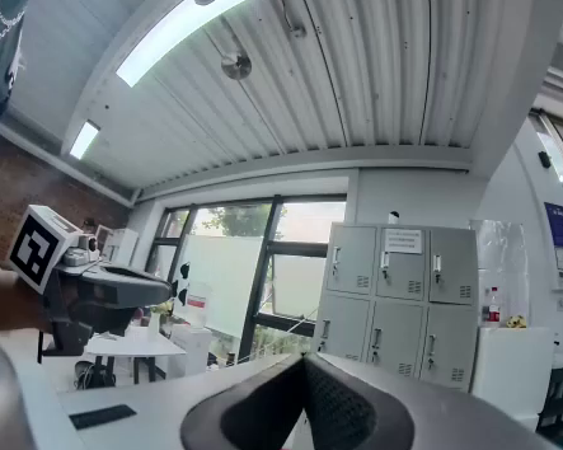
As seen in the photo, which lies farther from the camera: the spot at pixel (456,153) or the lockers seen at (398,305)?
Looks like the spot at pixel (456,153).

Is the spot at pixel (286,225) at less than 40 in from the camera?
No.

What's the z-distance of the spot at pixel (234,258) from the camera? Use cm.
It's roughly 248.7 cm from the lens.

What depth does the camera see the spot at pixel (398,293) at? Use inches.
34.5 in from the camera.

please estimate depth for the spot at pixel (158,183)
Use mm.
It's 3739 mm away.

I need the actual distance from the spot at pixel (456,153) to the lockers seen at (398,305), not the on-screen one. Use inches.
Around 64.8 in.

